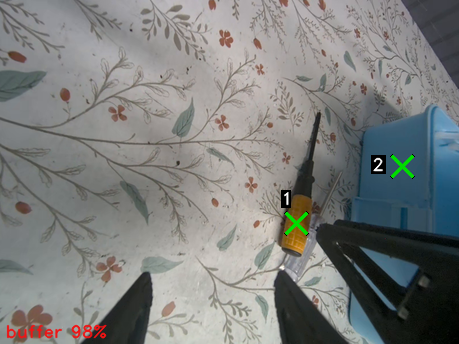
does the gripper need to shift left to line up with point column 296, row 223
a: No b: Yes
a
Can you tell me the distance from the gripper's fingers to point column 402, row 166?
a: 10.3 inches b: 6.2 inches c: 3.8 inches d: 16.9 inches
a
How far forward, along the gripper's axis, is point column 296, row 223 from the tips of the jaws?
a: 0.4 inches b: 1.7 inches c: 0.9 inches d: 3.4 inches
d
